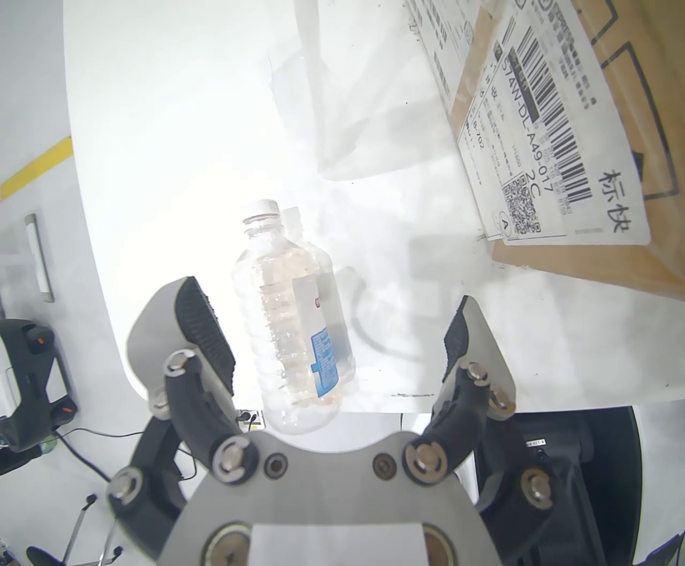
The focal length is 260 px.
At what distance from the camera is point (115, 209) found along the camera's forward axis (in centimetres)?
28.2

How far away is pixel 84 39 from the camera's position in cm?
25.9

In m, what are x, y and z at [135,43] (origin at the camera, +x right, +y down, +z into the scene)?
(-0.209, -0.256, 0.242)

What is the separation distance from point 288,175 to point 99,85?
26.4 centimetres

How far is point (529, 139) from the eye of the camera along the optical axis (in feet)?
0.30

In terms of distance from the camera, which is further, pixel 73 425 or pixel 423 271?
pixel 73 425

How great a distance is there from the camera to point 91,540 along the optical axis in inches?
57.23

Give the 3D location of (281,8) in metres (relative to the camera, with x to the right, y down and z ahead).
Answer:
(-0.045, -0.237, 0.202)

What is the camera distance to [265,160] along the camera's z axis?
227 millimetres

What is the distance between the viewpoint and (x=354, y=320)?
0.23 metres

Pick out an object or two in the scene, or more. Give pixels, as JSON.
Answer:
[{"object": "clear plastic bottle", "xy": [290, 321]}]

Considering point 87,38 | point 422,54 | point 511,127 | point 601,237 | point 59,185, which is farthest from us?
point 59,185

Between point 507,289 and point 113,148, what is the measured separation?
41.7 centimetres

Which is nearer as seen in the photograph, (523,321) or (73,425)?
(523,321)

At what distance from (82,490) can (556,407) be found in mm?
2463

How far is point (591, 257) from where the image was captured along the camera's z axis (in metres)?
0.08

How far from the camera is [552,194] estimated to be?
0.298 ft

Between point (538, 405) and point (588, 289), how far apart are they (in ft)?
0.33
